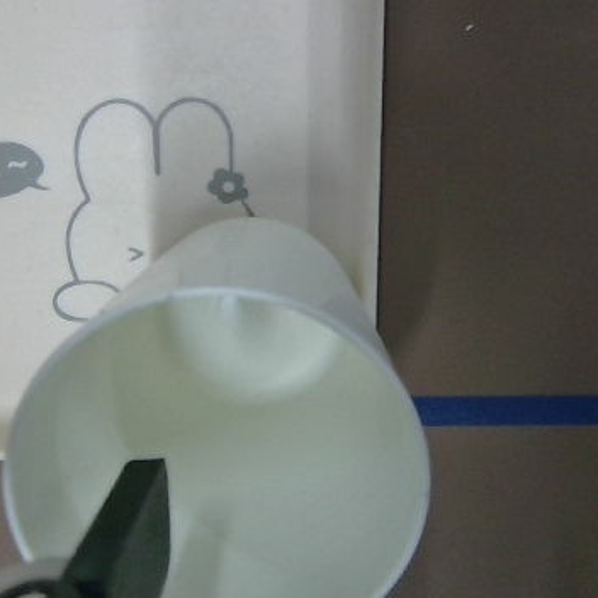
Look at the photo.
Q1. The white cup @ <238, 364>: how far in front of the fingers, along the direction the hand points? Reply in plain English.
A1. Counting only the direction the gripper points, the white cup @ <238, 364> is ahead of the jaw tips by 66 millimeters.

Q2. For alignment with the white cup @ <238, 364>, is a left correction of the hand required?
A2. Yes

